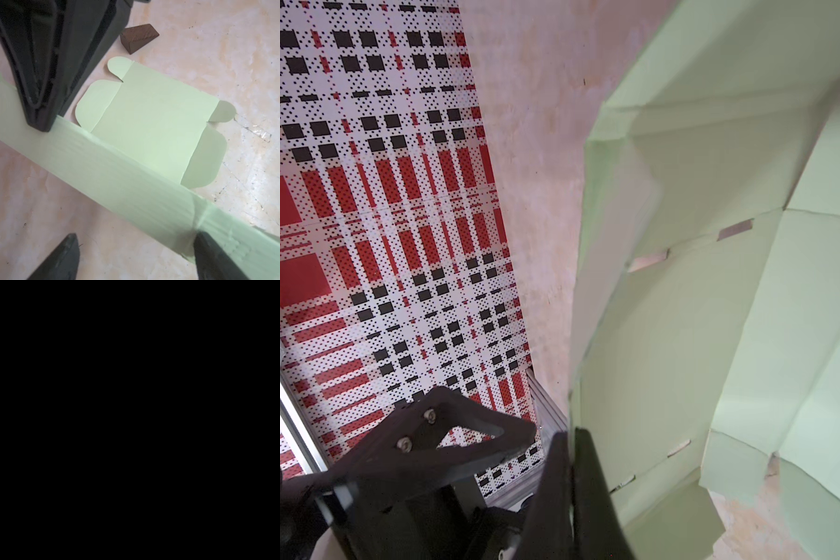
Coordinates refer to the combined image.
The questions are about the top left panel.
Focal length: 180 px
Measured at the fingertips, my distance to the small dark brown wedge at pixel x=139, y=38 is 28.2cm.
